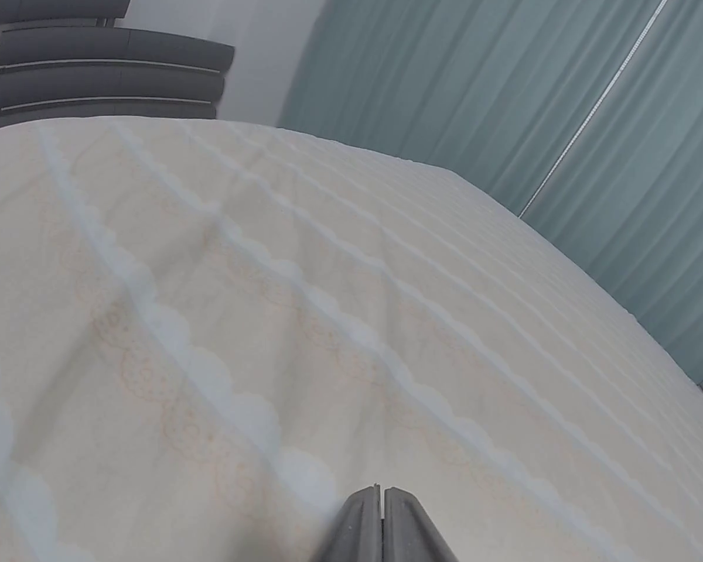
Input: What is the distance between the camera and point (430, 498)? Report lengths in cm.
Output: 10.1 cm.
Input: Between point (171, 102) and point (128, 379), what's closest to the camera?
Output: Point (128, 379).
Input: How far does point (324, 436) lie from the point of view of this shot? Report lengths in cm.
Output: 11.0 cm.
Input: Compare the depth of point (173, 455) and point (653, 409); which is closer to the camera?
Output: Point (173, 455).
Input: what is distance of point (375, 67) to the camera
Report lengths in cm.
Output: 162.0 cm.
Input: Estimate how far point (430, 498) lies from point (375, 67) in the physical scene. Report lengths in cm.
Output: 202.4 cm.
